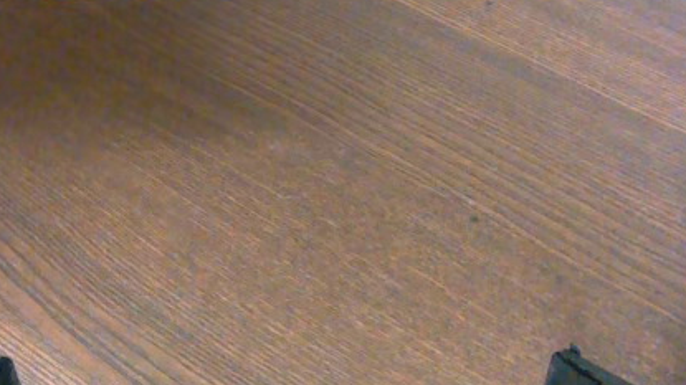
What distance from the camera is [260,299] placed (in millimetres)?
270

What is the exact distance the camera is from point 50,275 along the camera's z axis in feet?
0.87

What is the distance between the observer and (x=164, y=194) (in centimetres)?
28.9

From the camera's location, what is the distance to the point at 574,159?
0.31 metres

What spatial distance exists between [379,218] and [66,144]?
0.18 meters

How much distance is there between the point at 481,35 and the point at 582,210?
0.405 ft

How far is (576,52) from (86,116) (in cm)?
29.9

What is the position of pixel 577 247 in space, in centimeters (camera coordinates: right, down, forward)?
(12.1, 2.8, 29.2)

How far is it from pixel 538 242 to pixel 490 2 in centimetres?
16.1

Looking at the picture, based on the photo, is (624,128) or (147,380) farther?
(624,128)

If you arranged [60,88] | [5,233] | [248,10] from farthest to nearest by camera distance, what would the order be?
[248,10] → [60,88] → [5,233]

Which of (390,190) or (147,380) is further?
(390,190)

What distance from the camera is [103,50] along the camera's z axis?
0.32 meters

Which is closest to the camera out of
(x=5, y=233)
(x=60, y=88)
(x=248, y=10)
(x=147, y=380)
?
(x=147, y=380)

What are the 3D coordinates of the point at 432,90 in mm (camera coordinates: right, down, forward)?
(52, -61, 326)

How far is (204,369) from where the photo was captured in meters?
0.25

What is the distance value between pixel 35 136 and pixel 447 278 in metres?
0.25

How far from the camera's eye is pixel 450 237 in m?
0.29

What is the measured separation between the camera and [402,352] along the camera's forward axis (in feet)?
0.87

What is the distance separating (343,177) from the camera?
0.30m

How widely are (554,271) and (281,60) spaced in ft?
0.64

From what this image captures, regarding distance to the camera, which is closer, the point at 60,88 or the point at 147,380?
the point at 147,380

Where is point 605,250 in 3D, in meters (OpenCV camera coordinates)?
(0.135, 0.030, 0.292)
